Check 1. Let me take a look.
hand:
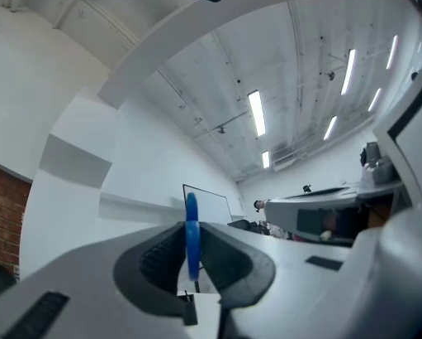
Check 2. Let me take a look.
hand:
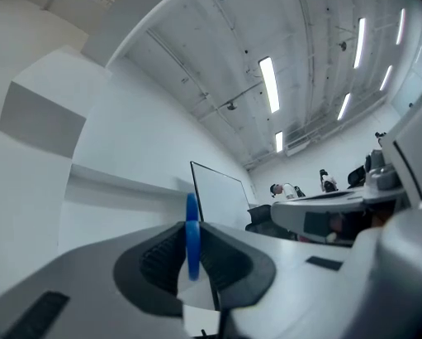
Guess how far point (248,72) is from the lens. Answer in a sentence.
The camera is 1.89 m from point (248,72).
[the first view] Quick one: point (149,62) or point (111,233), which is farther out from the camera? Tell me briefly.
Point (111,233), I'd say.
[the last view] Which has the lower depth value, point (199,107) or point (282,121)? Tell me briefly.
Point (199,107), it seems.
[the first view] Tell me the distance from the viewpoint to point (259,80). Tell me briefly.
Close to 2.16 m.
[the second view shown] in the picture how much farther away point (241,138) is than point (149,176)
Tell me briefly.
Around 2.87 m, I think.
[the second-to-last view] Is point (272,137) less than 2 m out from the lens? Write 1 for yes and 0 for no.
0
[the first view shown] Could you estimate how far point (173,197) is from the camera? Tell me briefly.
Approximately 1.36 m.
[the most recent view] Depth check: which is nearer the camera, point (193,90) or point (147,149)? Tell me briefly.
Point (147,149), I think.
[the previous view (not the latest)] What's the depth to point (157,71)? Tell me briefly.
Depth: 1.33 m.
